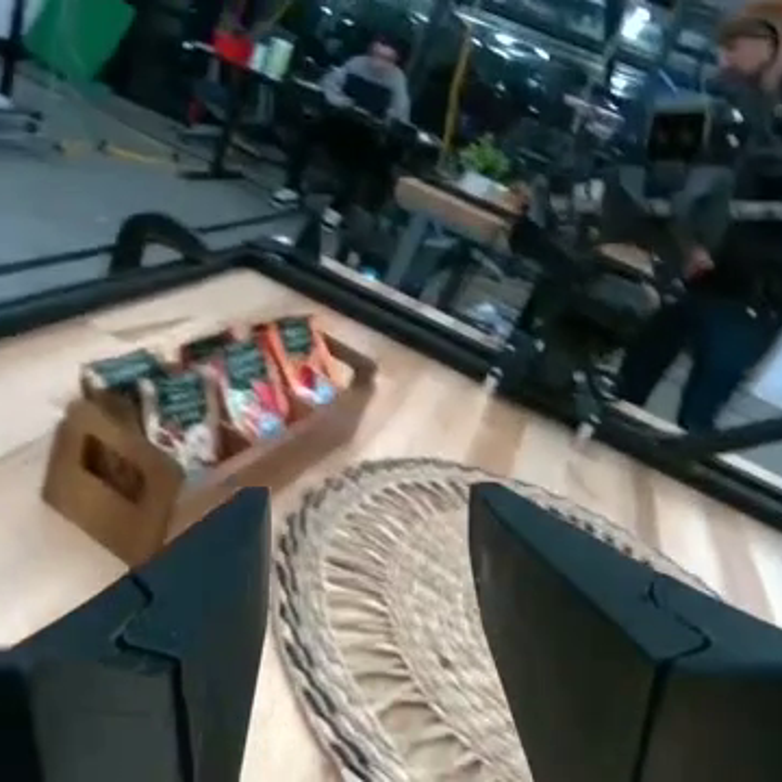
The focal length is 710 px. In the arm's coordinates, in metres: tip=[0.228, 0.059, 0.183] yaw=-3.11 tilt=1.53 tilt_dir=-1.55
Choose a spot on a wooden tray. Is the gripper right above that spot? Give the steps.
Wooden tray: pixel (120, 489)
Spot straight below the gripper: below the picture
Error right in the picture ≈ -0.056 m
Error up in the picture ≈ 0.200 m
Picture right, in the arm's axes = (cos(yaw), sin(yaw)) = (cos(-3.11), sin(-3.11)) = (-1.000, -0.032)
Picture up, in the arm's axes = (-sin(yaw), cos(yaw)) = (0.032, -1.000)
Move = error right * picture right + error up * picture up = -0.056 * (-1.000, -0.032) + 0.200 * (0.032, -1.000) = (0.062, -0.198) m
Goal = tip + move = (0.228, 0.059) + (0.062, -0.198) = (0.290, -0.139) m
Length of the move = sqrt(0.062^2 + (-0.198)^2) = 0.207 m
Lined up (within 0.02 m)? 0.207 >= 0.02, so no
